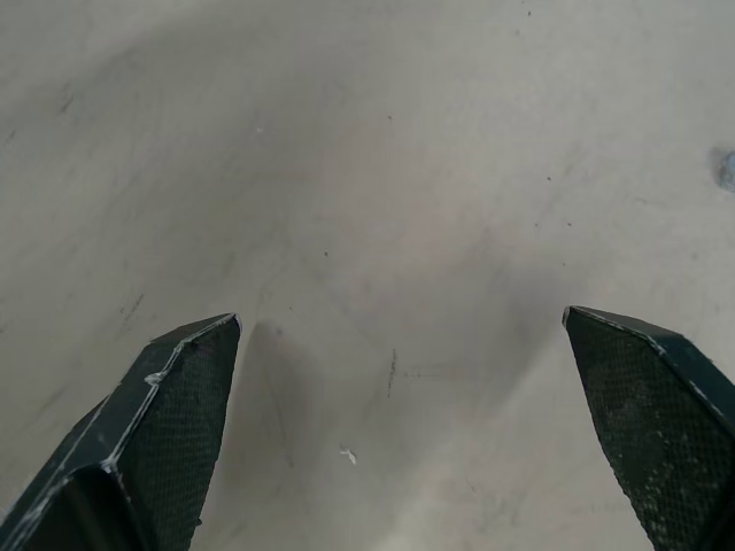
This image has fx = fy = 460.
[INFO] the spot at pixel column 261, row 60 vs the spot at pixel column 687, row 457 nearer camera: the spot at pixel column 687, row 457
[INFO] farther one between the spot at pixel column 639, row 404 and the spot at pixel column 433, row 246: the spot at pixel column 433, row 246
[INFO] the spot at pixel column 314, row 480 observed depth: 99 mm
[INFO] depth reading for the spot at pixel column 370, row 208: 123 mm
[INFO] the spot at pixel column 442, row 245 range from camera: 122 mm
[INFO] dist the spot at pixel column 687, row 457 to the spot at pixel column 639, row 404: 12 mm
